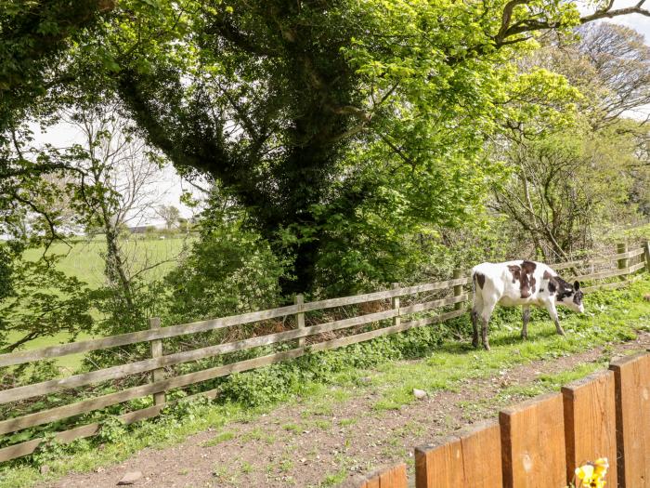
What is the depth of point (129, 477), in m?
4.871
